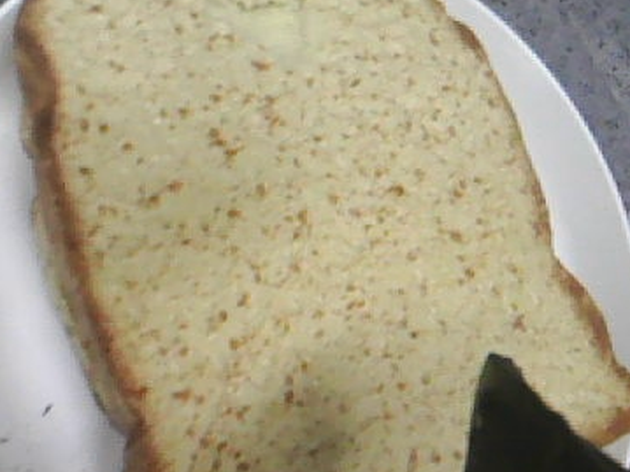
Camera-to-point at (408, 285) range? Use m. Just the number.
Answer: 0.182
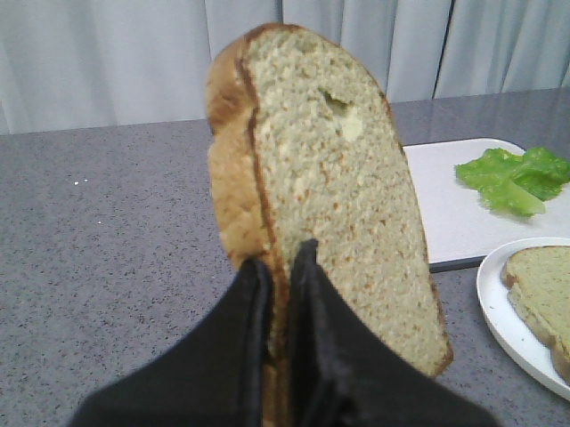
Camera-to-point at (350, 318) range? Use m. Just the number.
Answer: 0.090
